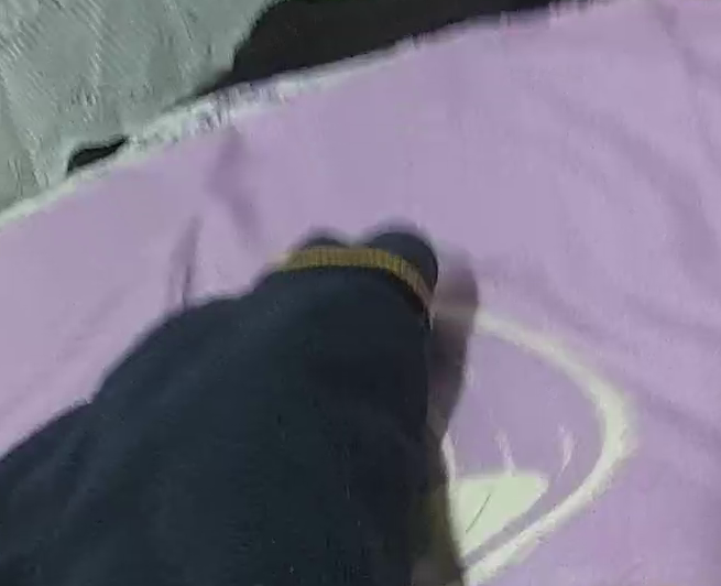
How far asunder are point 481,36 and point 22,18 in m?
0.391

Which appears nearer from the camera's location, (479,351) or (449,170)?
(479,351)

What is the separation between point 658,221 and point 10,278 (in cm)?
37.1

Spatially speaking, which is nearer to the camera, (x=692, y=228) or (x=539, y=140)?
(x=692, y=228)

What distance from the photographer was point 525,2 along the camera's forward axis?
1.438ft

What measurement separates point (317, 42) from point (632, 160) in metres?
0.324

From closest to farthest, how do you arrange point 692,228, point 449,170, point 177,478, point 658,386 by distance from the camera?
point 177,478, point 658,386, point 692,228, point 449,170

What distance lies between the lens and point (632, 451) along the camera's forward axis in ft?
0.524

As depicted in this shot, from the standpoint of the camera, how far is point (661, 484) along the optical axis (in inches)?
5.88

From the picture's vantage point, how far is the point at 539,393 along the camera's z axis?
0.186 meters

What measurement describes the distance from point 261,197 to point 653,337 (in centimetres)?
19.5

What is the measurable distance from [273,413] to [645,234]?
0.127 metres

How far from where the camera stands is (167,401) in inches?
6.46

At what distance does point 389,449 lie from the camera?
0.153 m

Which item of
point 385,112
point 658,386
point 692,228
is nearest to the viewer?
point 658,386

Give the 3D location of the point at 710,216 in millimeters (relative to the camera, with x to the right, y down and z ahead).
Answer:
(106, -28, 189)

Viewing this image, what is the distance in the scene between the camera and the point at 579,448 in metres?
0.167

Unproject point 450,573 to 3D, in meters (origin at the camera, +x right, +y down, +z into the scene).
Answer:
(0.024, 0.068, 0.158)

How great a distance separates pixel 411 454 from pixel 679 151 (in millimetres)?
136

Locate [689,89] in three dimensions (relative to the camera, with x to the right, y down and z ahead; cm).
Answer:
(11.4, -7.6, 21.2)

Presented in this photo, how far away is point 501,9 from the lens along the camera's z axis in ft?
1.459

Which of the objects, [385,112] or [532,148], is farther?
[385,112]

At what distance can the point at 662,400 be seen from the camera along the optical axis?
0.541ft
